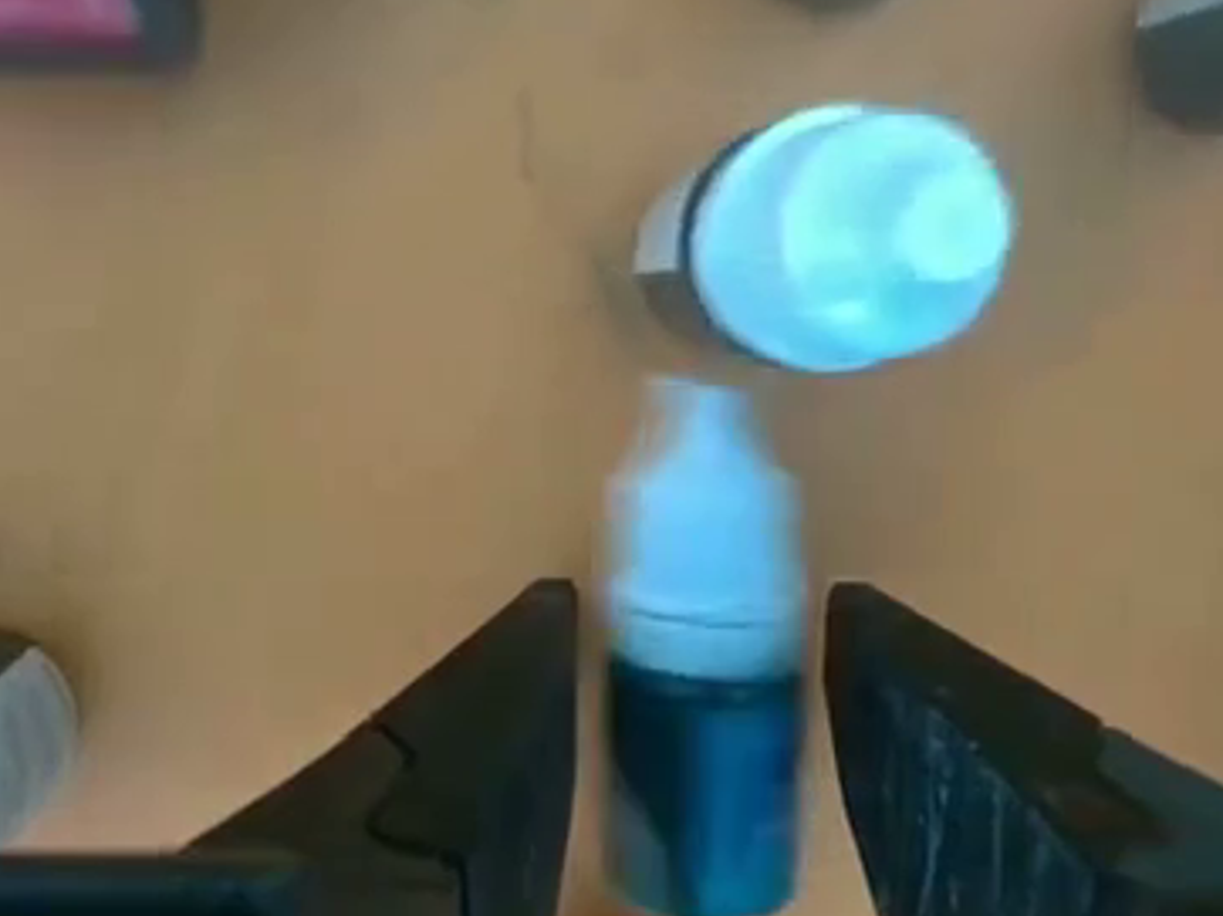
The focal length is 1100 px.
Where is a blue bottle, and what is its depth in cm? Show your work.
Position in the image: (707, 596)
Endpoints: (613, 652), (802, 652)
Apparent size = 802 - 613 = 189 px
True size: about 1.7 cm
Depth = focal length * true size / apparent size = 1100 * 1.7 / 189 = 9.9 cm
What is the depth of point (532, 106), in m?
0.099
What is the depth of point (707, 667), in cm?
9.8
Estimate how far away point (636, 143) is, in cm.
10.1
